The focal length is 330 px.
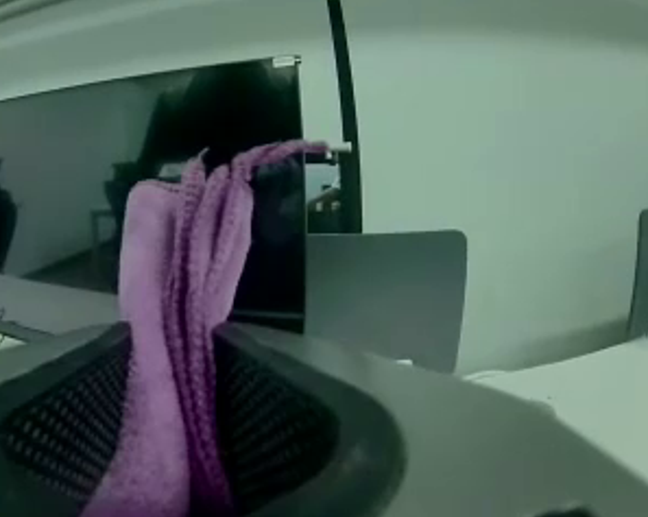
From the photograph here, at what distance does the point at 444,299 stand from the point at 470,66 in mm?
596

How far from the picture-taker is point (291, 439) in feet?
0.284

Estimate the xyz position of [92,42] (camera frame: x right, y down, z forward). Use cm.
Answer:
(-60.8, -59.1, 61.9)

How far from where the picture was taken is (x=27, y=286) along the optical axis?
1.104 ft

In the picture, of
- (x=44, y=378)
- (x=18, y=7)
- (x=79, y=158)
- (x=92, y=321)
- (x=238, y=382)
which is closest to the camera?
(x=44, y=378)

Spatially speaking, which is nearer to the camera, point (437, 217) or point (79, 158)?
point (79, 158)

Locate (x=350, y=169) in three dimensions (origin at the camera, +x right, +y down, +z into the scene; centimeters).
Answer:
(6.7, -20.3, 78.8)

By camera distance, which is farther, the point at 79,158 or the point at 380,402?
the point at 79,158

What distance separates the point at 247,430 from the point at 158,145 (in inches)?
12.24

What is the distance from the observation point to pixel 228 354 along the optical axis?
104 mm

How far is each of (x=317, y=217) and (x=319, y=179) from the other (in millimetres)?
87

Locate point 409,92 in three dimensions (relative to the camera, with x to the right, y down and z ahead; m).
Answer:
(0.226, -0.376, 0.766)

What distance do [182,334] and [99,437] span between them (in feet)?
0.153

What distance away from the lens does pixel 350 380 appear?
0.278 feet

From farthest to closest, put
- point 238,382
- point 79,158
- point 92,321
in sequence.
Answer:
1. point 92,321
2. point 79,158
3. point 238,382

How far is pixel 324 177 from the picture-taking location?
0.787 meters

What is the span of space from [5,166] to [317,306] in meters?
0.495

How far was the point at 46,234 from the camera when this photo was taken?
1.053ft

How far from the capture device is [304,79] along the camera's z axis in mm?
732

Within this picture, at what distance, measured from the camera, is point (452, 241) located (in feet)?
1.704

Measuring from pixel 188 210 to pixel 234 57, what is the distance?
0.781 m

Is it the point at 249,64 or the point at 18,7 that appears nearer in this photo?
the point at 249,64

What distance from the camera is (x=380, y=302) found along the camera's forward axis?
0.523 metres
